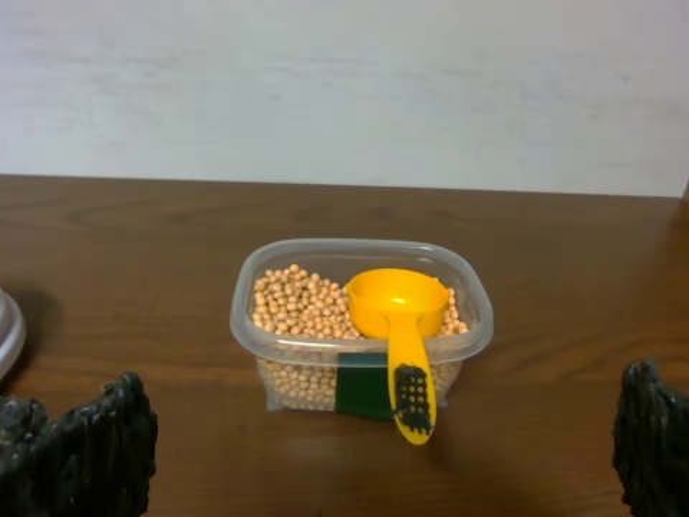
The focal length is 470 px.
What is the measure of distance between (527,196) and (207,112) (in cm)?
43.0

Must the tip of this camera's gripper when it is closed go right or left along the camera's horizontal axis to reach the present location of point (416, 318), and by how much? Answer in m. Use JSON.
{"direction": "right", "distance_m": 0.037}

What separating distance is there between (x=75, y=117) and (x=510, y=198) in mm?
548

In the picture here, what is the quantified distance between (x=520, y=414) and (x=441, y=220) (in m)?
0.286

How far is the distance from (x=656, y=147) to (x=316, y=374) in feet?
2.039

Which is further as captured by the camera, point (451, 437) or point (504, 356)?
point (504, 356)

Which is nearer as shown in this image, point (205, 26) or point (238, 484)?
point (238, 484)

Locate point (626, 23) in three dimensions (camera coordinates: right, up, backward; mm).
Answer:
(346, 288, -542)

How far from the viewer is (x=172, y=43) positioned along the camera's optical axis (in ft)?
1.737

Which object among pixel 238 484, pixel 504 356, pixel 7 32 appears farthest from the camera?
pixel 7 32

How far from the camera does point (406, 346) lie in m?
0.246

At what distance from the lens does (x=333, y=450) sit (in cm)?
28.4

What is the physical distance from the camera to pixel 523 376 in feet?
1.097

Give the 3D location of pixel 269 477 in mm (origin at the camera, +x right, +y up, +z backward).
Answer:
(-42, -125, -269)

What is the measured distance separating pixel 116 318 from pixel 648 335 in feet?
1.451

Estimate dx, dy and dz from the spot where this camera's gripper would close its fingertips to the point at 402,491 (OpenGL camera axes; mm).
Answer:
(27, -97, -166)

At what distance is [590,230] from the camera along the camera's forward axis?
0.542 m

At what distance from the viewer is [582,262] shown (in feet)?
1.556

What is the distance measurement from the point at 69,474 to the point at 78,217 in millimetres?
523

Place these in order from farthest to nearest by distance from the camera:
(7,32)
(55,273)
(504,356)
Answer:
1. (7,32)
2. (55,273)
3. (504,356)

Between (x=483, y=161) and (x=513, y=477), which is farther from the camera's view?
(x=483, y=161)

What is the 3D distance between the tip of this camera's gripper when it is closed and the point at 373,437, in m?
0.213

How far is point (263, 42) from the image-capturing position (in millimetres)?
534

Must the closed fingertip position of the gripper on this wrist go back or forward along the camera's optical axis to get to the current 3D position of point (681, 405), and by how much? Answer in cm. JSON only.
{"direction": "back", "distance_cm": 2.4}

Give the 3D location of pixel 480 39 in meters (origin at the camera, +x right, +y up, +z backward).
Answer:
(0.163, 0.262, -0.543)

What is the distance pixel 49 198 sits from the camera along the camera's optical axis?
566 millimetres

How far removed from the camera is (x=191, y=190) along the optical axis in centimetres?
59.6
